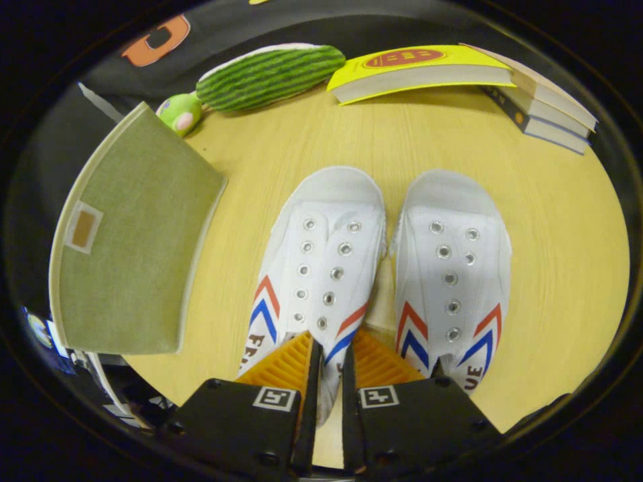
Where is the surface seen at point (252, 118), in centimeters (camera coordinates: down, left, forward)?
(-25.4, 12.7, 31.6)

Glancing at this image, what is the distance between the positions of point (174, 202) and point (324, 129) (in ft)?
0.683

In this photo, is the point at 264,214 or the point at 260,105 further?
the point at 260,105

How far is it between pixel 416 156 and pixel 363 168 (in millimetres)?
59

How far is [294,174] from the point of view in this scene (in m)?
0.231

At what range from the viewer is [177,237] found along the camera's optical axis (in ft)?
0.674

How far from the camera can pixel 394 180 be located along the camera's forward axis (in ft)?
0.625

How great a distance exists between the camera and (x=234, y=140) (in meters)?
0.304

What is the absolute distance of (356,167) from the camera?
20.8 centimetres

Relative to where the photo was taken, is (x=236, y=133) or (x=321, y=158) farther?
(x=236, y=133)

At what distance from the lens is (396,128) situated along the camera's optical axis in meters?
0.213

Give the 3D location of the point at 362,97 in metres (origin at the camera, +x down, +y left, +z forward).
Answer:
(-0.233, -0.055, 0.233)

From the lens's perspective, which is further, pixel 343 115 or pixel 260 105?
pixel 260 105

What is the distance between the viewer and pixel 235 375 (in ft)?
0.568

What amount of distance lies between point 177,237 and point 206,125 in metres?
0.369

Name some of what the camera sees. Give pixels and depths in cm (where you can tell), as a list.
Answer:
- yellow book [416,67]
- green striped plush toy [270,75]
- green fabric storage box [135,248]
- small green plush [181,112]: 31.6 cm
- wooden table [563,268]

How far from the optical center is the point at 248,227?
22.5cm

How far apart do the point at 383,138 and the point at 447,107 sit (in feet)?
0.448
